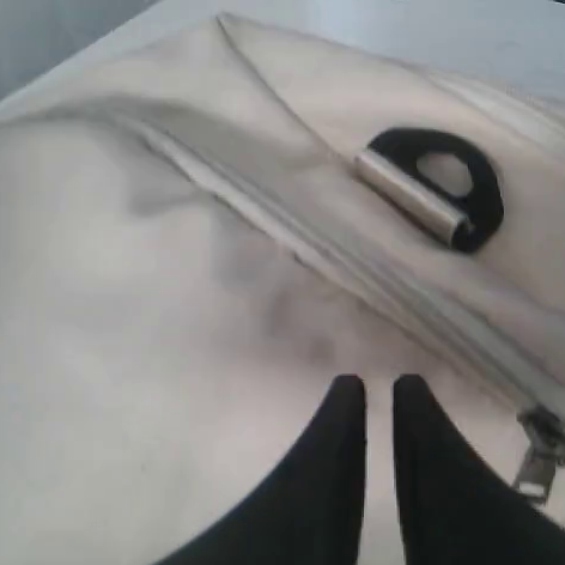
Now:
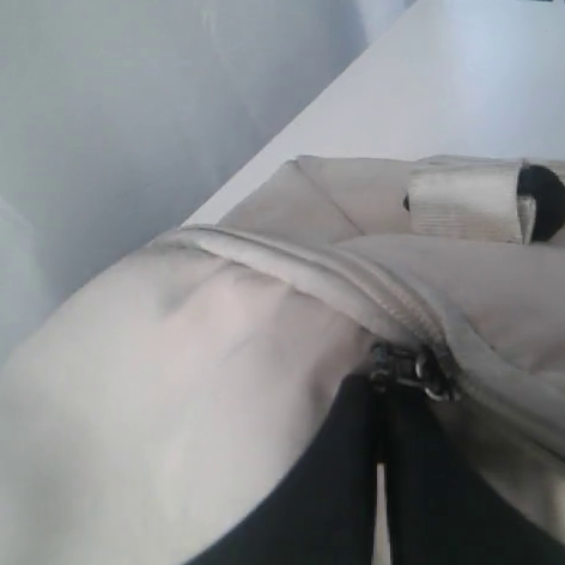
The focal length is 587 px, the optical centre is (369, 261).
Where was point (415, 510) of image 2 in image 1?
on the gripper
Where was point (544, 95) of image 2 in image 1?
[378, 36]
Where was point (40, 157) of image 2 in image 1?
out of view
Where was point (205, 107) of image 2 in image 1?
out of view
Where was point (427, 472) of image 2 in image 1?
on the gripper
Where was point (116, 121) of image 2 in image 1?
out of view
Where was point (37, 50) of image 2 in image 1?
out of view
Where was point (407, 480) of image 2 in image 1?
on the gripper
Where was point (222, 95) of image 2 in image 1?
out of view
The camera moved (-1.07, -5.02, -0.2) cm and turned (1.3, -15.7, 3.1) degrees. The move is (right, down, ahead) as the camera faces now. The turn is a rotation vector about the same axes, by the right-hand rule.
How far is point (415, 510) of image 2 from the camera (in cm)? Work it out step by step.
Same point in image 1: it moves with the camera, so can't triangulate
Depth by eye ~ 7.2 cm
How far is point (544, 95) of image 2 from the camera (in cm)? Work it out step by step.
Same point in image 1: (378, 36)
Lens distortion: small
With the camera's turn undone = (378, 36) rotated by (-1.3, 15.7, -3.1) degrees = (530, 38)
Disparity in y = 38 - 95 = -57 px
Pixels from centre = 38 - 261 = -223 px
Depth = (focal length * move down - pixels from centre * move ahead) / disparity = (587 * (-5.02) - (-223) * (-0.2)) / (-57) = (-2946.74 - 44.6) / (-57) = -2991.34 / (-57) = 52.5 cm
